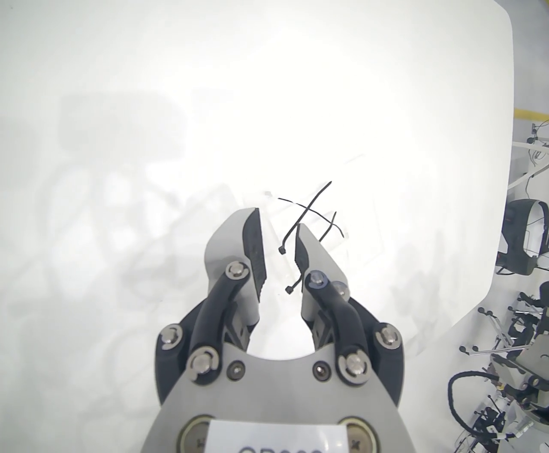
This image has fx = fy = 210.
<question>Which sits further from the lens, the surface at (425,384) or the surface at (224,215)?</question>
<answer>The surface at (425,384)</answer>
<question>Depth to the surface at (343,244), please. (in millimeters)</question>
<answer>224 mm</answer>
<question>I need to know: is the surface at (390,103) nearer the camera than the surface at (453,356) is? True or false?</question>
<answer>True</answer>
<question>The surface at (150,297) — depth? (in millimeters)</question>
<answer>152 mm</answer>
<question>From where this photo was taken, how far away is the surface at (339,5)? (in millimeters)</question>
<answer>167 mm</answer>
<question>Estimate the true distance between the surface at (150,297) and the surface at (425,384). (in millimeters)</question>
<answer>2702 mm</answer>
